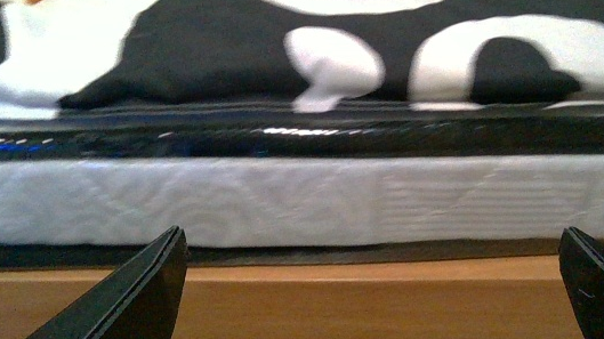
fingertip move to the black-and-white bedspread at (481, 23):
right by 7.2 cm, up by 0.3 cm, forward by 16.9 cm
